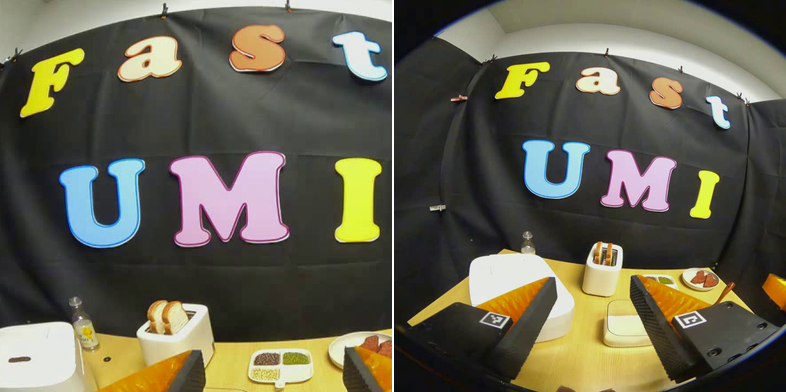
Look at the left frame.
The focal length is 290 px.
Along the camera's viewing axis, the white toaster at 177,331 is 570 millimetres out.
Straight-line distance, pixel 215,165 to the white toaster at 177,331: 546 millimetres.
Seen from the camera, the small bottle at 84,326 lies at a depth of 709 millimetres.
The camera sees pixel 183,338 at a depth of 540 millimetres.
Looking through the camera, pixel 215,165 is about 869 millimetres away.
